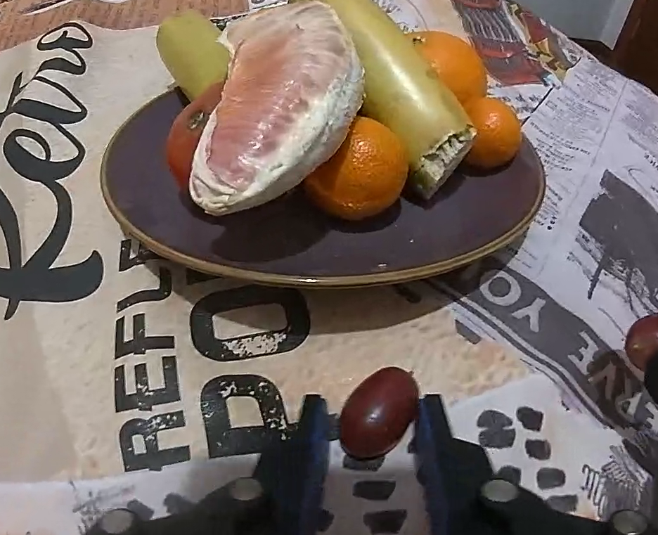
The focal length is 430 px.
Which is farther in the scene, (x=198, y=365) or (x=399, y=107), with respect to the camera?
(x=399, y=107)

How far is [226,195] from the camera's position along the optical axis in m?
0.107

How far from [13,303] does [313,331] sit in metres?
0.122

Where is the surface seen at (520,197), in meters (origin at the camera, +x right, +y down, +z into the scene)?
(0.074, -0.028, 0.157)

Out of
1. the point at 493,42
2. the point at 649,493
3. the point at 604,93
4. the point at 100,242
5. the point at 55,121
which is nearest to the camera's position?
the point at 649,493

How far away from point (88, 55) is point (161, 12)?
86 mm

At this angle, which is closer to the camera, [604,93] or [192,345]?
[192,345]

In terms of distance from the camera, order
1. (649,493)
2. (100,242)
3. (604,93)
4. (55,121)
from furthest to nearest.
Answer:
(604,93)
(55,121)
(100,242)
(649,493)

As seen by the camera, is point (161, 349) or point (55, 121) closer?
point (161, 349)

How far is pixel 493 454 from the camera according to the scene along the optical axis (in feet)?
0.367

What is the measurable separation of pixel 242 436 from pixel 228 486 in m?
0.040

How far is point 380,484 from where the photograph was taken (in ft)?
0.359

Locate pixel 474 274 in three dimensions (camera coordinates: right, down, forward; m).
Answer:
(0.053, 0.002, 0.153)

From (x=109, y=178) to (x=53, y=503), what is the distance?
0.115 meters

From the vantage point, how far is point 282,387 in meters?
0.129

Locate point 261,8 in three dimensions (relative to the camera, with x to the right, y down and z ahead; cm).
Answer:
(-6.0, -21.4, 31.0)

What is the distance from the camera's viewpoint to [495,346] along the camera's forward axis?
0.135 metres

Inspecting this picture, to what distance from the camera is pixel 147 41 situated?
0.905ft

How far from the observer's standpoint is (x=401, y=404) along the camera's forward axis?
11.4 cm

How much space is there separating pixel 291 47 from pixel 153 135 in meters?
0.087

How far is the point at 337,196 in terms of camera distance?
14.1 centimetres

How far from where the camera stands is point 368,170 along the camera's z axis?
139 mm

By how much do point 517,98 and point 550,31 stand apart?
17.6cm
